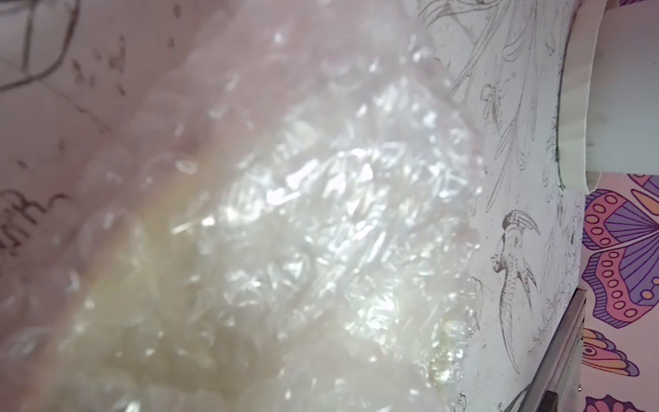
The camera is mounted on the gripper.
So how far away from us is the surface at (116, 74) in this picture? 7.4 cm, roughly.
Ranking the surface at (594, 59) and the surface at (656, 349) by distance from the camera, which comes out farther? The surface at (656, 349) is more distant.
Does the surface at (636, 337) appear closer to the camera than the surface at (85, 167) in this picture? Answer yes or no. no
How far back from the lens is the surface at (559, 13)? 32.6 cm.
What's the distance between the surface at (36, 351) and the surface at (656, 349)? Approximately 69.9 cm.
